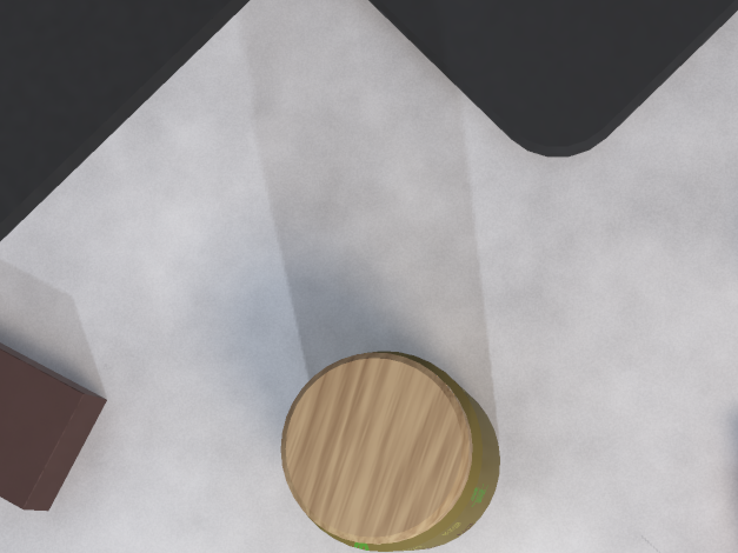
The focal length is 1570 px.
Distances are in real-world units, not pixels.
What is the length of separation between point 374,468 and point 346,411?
0.066 feet

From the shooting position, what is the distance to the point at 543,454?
575 mm

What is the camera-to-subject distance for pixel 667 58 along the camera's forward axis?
0.582 metres

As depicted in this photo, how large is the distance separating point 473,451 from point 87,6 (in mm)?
188

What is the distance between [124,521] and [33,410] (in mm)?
56

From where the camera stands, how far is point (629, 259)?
1.908ft

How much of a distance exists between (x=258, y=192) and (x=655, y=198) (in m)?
0.152

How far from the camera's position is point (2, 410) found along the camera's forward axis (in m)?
0.583

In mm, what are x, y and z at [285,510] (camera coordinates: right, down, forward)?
(-31, 87, 587)

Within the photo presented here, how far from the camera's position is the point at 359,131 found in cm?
60.6

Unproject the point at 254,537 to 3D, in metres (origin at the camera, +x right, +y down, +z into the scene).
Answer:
(-0.043, 0.097, 0.587)

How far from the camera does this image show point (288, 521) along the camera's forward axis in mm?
586

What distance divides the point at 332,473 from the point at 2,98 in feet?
0.513

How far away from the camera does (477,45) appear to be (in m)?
0.594

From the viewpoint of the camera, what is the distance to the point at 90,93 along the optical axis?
0.443 meters

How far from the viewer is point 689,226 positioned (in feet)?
1.903

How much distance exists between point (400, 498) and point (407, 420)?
0.94 inches

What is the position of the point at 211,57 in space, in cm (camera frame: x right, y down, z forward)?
(-6.2, -8.7, 62.1)
